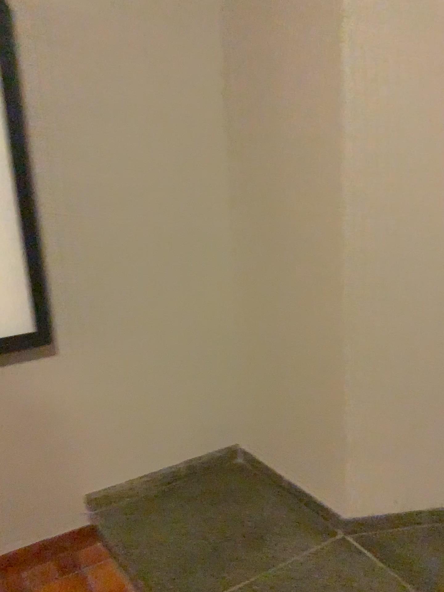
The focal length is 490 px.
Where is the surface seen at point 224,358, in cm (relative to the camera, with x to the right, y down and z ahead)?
(1, 30, 212)

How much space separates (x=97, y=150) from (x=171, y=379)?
37.6 inches

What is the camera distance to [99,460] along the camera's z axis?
197 centimetres

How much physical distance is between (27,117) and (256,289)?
1042 mm

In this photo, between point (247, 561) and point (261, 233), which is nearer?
point (247, 561)

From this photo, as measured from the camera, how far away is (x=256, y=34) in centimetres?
177

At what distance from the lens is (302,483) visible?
1894mm

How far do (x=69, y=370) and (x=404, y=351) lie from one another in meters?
1.20

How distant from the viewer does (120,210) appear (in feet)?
6.01

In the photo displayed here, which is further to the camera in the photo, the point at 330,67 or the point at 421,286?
the point at 421,286

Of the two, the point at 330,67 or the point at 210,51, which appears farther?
the point at 210,51

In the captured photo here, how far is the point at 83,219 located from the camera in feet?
5.81

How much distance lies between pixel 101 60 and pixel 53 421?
1.31 metres

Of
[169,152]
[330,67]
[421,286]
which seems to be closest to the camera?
[330,67]

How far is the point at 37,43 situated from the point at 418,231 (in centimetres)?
136

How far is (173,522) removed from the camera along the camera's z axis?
1841 millimetres

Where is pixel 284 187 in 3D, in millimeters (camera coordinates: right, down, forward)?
(216, -348, 1676)

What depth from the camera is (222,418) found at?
2178 mm

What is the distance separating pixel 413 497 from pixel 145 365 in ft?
3.65

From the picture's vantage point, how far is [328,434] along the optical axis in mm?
1770

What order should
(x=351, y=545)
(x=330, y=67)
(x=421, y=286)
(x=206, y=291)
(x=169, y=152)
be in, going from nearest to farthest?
(x=330, y=67), (x=421, y=286), (x=351, y=545), (x=169, y=152), (x=206, y=291)

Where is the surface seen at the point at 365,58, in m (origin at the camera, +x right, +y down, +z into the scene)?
(0.42, -0.68, 1.44)

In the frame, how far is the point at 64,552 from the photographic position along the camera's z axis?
1.89 meters
